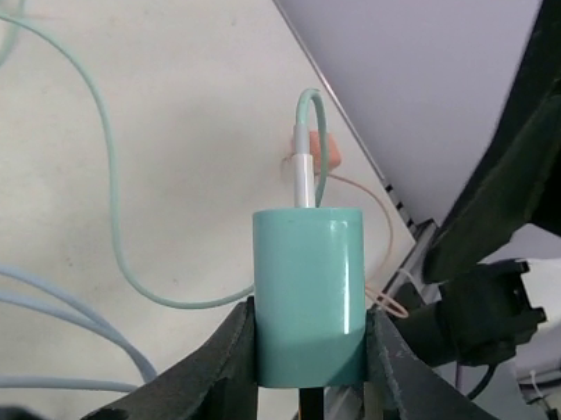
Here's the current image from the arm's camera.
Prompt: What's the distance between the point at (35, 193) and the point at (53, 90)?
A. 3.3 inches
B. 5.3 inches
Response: A

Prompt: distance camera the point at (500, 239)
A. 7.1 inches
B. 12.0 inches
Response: A

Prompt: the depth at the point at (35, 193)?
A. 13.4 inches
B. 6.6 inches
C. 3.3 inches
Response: A

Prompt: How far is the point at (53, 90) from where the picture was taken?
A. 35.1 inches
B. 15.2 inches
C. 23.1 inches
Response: B

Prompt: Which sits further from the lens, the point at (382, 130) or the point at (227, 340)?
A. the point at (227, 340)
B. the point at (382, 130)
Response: B

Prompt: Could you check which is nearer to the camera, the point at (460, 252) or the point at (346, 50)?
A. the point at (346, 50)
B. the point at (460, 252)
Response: B

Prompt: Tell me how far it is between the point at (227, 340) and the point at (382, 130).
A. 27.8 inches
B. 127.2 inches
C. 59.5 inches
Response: A

